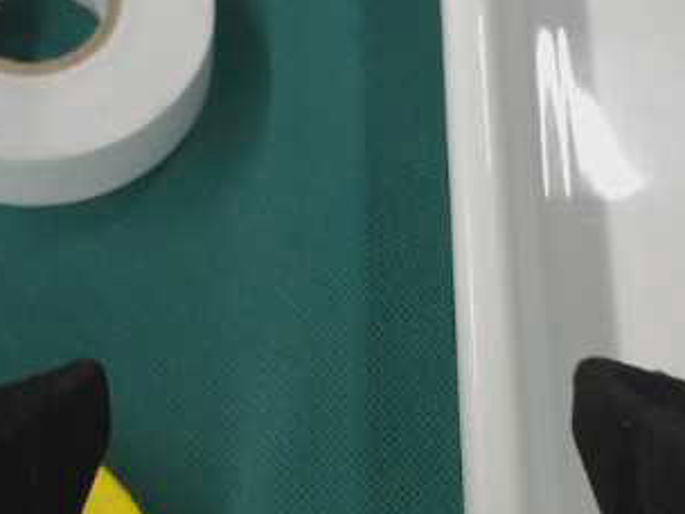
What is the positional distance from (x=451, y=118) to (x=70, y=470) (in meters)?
0.147

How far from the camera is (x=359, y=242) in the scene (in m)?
0.304

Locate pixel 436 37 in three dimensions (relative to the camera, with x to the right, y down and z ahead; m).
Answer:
(0.021, -0.049, 0.329)

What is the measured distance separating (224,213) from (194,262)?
0.042ft

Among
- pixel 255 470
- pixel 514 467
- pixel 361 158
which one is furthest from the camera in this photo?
pixel 361 158

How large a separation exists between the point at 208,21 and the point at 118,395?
0.079 metres

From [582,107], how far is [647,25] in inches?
1.11

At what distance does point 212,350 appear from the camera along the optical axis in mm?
290

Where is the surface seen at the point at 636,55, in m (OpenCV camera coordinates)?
(0.066, -0.045, 0.332)

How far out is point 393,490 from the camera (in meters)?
0.280

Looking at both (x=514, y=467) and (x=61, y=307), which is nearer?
(x=514, y=467)

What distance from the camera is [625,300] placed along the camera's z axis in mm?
303

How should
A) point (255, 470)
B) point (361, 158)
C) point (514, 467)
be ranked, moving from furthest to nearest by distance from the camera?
point (361, 158)
point (255, 470)
point (514, 467)

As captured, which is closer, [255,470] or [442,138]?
[255,470]

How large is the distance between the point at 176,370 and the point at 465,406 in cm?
6.5

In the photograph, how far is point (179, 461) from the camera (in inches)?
10.96

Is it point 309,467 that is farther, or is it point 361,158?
point 361,158

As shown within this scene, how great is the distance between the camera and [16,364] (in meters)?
0.284

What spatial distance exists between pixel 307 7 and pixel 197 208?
0.185ft

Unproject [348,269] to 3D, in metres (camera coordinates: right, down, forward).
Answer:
(0.001, 0.003, 0.301)

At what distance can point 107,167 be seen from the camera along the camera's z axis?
293 millimetres

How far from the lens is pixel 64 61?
0.295m

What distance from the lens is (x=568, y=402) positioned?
0.957 ft
